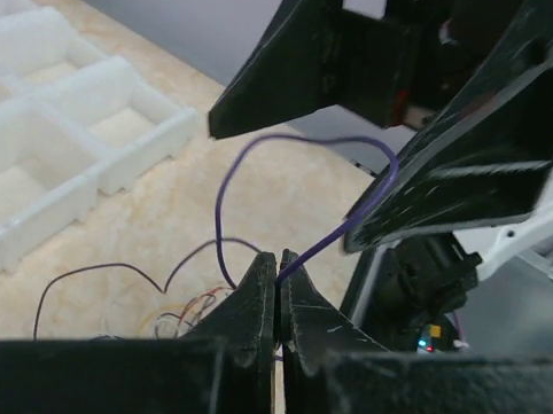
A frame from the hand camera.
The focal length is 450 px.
Note to self: check how much farther point (28, 93) is from the camera than point (513, 116). [inches]
about 12.9 inches
Note to self: check how much farther point (43, 202) is from the camera than point (286, 51). [inches]
about 8.0 inches
Note to self: check how much farther point (150, 334) is from the camera than point (213, 126). [inches]
about 9.5 inches
What depth would a depth sensor at the camera report for point (357, 291), in inches?
about 22.7 inches
Estimate the real-world distance between point (286, 51) and point (213, 126). [inches]
about 1.9 inches
